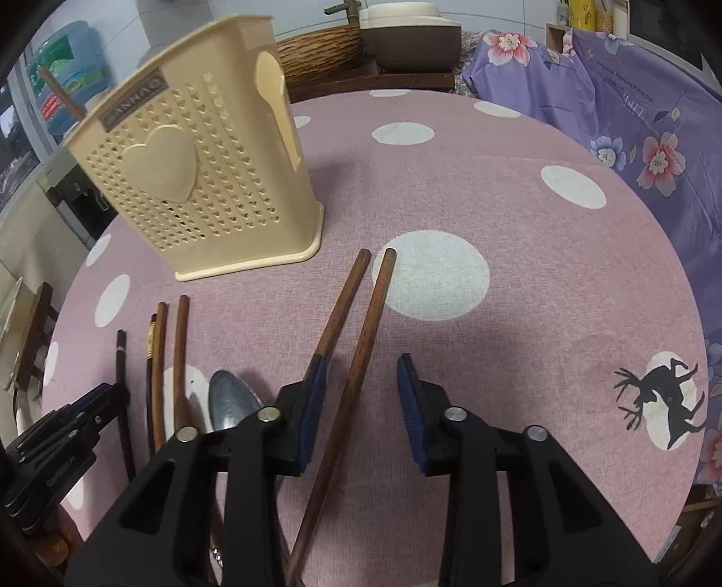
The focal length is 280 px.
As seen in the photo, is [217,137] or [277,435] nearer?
[277,435]

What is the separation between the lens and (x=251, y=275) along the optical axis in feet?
0.611

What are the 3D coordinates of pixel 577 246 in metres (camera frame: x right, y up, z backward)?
(0.155, 0.032, -0.153)

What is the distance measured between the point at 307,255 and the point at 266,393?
0.093 metres

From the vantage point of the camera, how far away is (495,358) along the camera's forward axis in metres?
0.125

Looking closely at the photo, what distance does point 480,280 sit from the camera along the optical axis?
0.500 ft

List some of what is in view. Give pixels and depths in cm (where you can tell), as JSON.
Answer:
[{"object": "purple floral cloth", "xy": [632, 113]}, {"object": "cream perforated utensil holder", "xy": [203, 181], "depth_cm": 12.6}]

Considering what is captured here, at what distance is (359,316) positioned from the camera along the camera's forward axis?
0.502 feet

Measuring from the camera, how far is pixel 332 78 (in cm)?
53.8

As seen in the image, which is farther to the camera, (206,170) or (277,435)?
(206,170)

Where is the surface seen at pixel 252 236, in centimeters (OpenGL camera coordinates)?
(-7.0, 3.5, -16.7)

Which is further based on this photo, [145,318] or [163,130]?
[145,318]

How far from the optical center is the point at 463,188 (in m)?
0.202

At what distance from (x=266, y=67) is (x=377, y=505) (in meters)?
0.214

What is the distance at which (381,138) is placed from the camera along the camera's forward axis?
275 mm

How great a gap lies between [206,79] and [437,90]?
2.053 feet

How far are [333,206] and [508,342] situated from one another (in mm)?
161

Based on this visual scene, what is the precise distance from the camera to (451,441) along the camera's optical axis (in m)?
0.070
